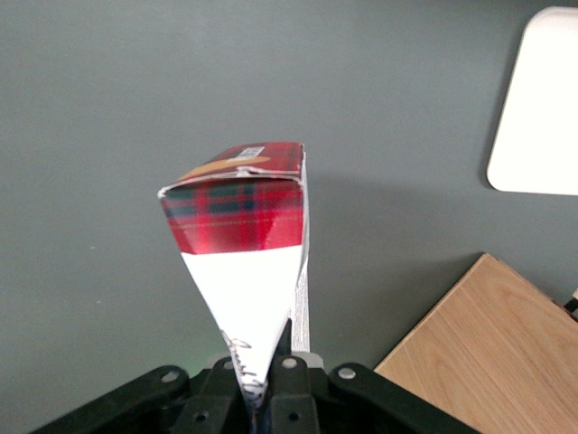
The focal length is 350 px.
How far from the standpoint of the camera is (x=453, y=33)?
0.50 meters

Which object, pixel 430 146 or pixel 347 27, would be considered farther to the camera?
pixel 430 146

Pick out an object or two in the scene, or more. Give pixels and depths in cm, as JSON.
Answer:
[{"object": "box", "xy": [242, 271], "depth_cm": 9.7}, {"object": "tray", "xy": [537, 108], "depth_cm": 54.0}]

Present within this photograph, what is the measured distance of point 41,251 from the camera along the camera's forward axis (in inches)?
24.10

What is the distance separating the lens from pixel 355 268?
25.22 inches

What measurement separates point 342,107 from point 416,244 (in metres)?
0.28

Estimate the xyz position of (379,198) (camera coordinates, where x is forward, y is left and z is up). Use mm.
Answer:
(593, -149, 39)

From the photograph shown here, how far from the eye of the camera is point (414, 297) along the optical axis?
66.8 centimetres

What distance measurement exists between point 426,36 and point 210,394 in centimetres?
56.0

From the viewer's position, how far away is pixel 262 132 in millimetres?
548

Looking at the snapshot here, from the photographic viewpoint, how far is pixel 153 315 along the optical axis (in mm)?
665

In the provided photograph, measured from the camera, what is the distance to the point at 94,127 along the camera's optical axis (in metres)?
0.54

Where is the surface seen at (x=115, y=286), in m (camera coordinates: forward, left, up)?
(0.640, 0.324, -0.118)

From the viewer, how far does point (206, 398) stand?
0.09m

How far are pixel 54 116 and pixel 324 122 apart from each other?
41.4cm

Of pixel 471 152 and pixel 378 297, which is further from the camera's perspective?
pixel 378 297

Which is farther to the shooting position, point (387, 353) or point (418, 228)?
point (387, 353)

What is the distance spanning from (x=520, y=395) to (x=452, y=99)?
0.42 m
